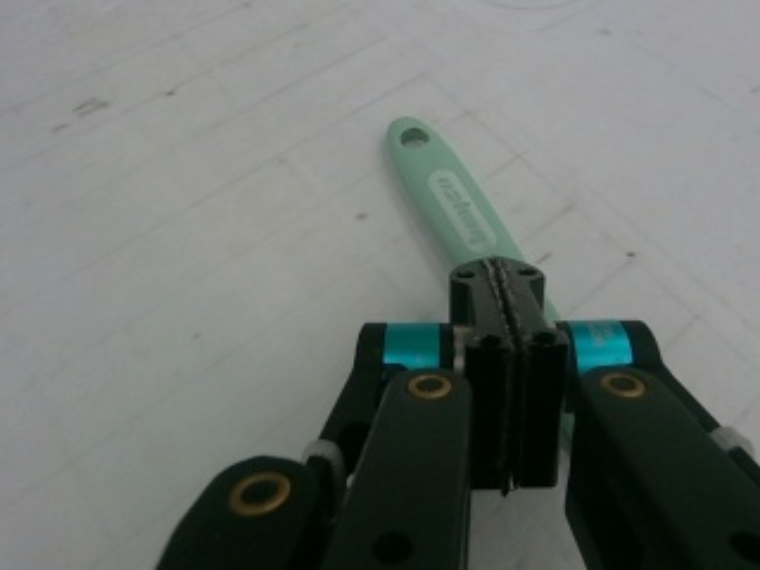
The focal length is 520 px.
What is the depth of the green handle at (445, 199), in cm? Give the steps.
True span ≈ 1.6 cm
Opposite edges: (419, 217), (474, 180)
Span in pixels = √((474 − 419)² + (217 − 180)²) = 66 px
Depth = focal length × true span ÷ span in pixels = 520 × 1.6 ÷ 66 = 12.6 cm
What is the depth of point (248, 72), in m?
0.143
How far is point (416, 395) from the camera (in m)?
0.067
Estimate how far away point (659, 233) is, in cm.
12.3
